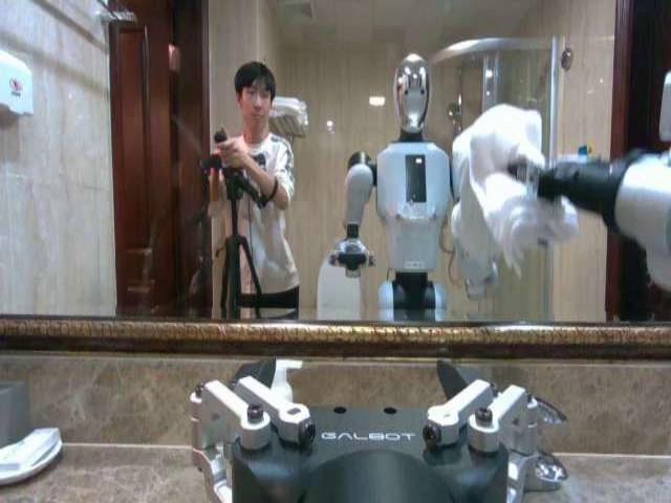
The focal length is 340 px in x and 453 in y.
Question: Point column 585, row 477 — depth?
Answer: Maybe 0.523m.

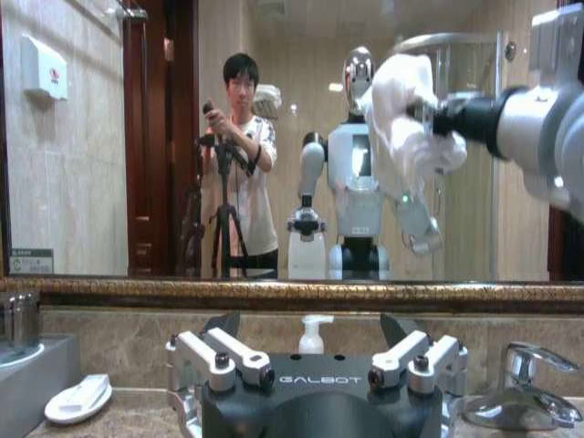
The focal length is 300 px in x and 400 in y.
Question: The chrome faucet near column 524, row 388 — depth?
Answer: Maybe 0.469m.

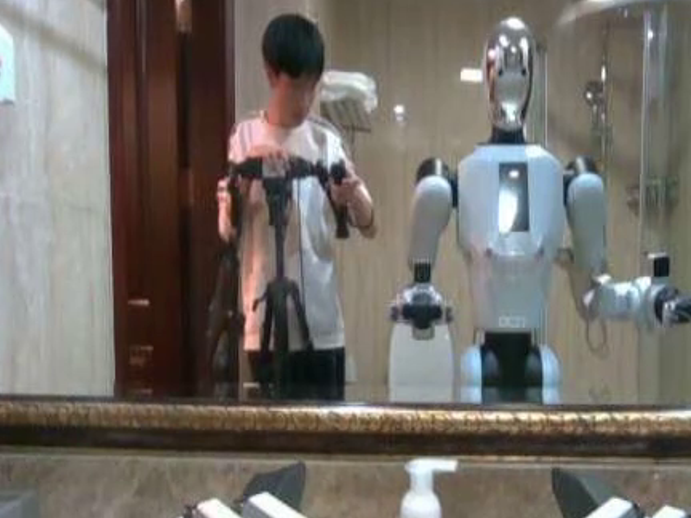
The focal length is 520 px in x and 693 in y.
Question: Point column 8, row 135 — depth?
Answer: Maybe 1.007m.

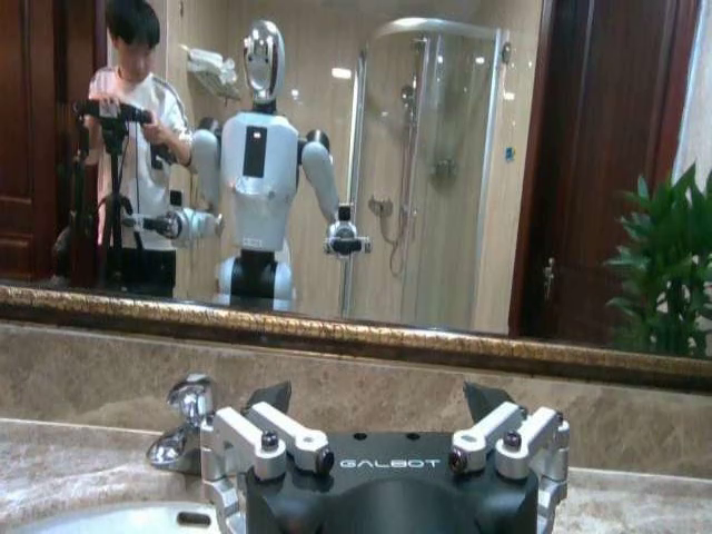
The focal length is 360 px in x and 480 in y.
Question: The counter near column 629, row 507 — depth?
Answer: Maybe 0.551m.

